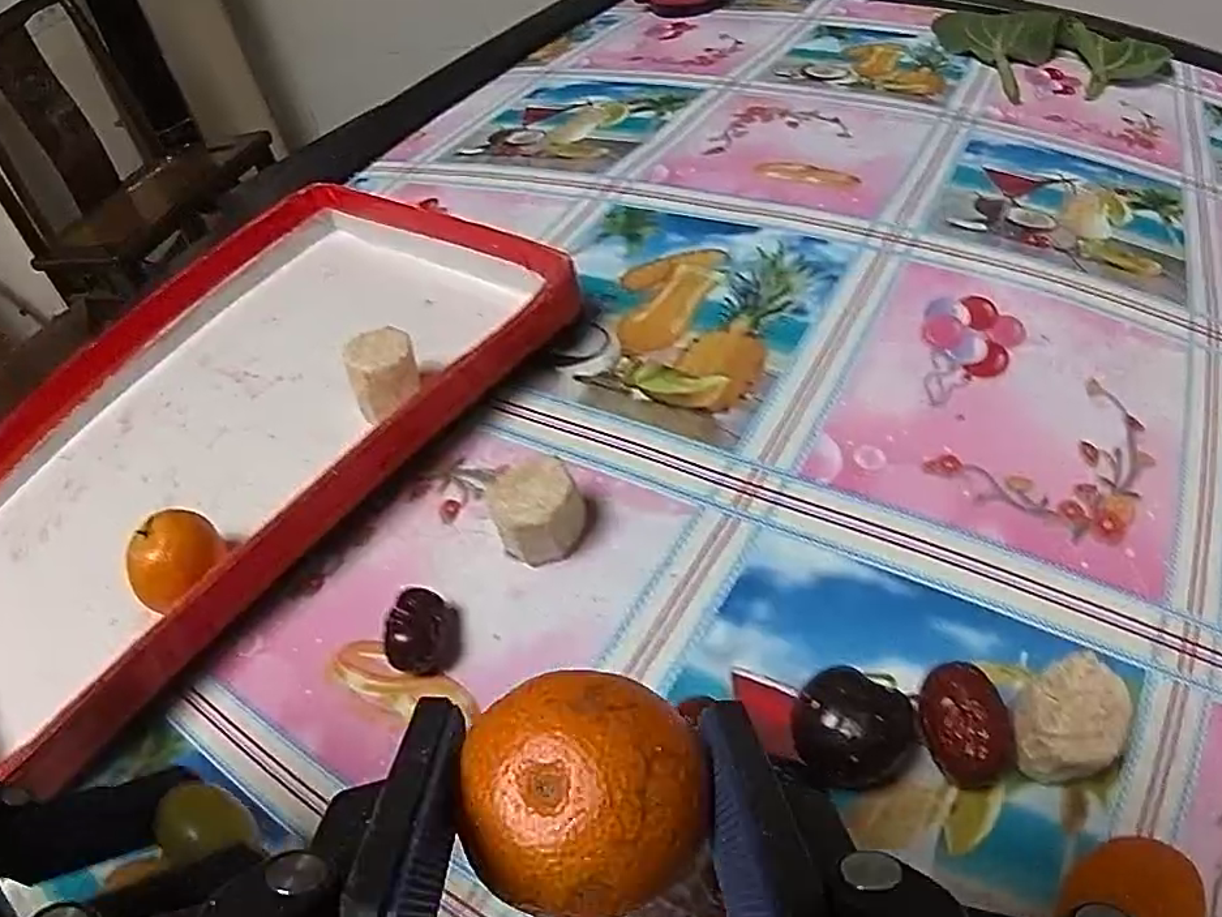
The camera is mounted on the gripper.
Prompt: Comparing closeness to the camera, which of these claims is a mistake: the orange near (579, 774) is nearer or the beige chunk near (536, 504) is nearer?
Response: the beige chunk is nearer

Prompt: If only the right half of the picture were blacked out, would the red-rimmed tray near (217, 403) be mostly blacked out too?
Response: no

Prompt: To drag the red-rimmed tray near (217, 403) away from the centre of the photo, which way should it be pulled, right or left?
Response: left

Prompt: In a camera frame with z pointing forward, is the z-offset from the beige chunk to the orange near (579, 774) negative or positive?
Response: negative

